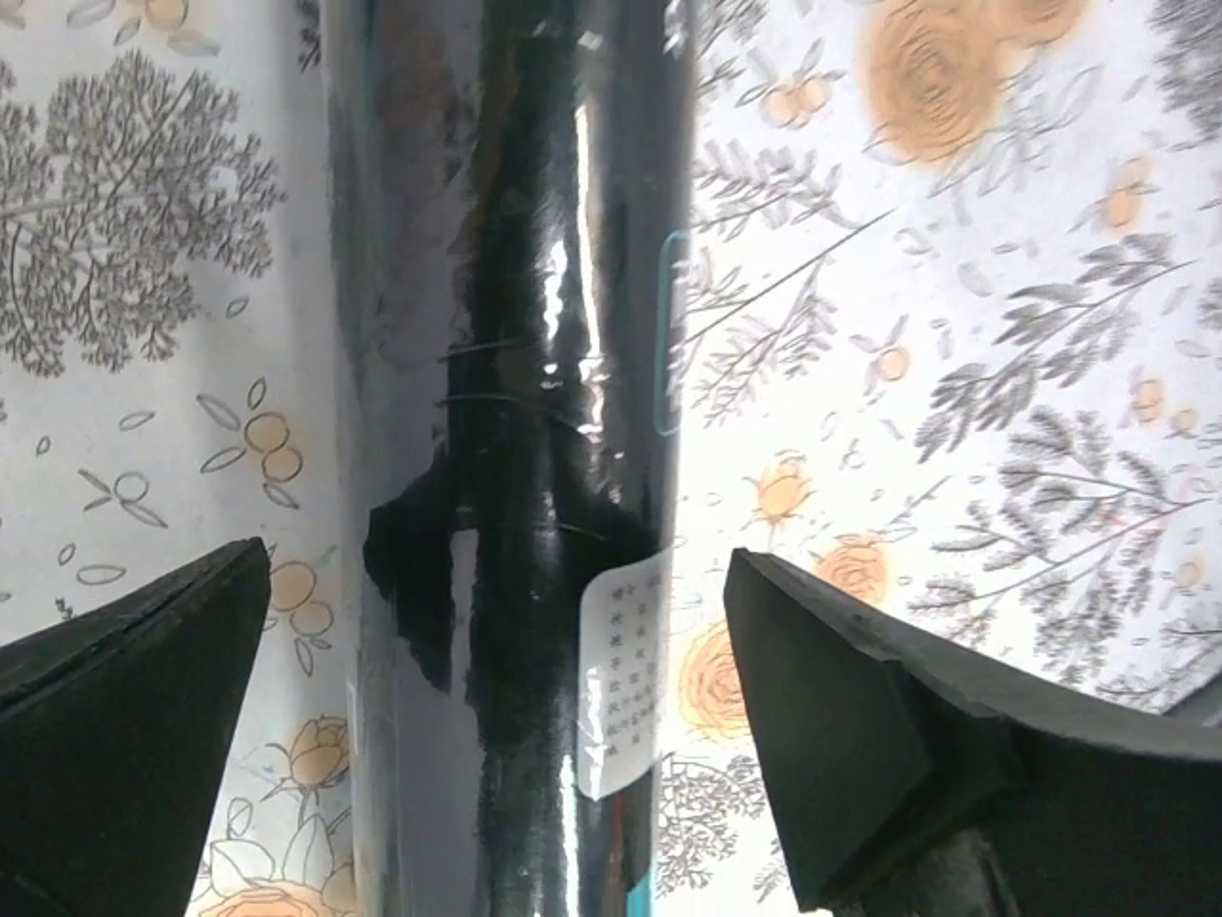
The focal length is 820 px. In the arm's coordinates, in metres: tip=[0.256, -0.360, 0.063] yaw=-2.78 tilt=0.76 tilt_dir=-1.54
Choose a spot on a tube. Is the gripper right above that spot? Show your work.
Tube: at (514, 383)
Going straight down, the gripper lands at: (494, 570)
Error right in the picture ≈ -0.004 m
Error up in the picture ≈ 0.035 m
Picture right, in the arm's axes = (cos(yaw), sin(yaw)) = (cos(-2.78), sin(-2.78)) = (-0.935, -0.354)
Picture up, in the arm's axes = (-sin(yaw), cos(yaw)) = (0.354, -0.935)
Move = error right * picture right + error up * picture up = -0.004 * (-0.935, -0.354) + 0.035 * (0.354, -0.935) = (0.016, -0.031) m
New position = tip + move = (0.256, -0.360) + (0.016, -0.031) = (0.272, -0.391) m
Distance to move = sqrt(0.016^2 + (-0.031)^2) = 0.035 m
Lined up (within 0.02 m)? 0.035 >= 0.02, so no
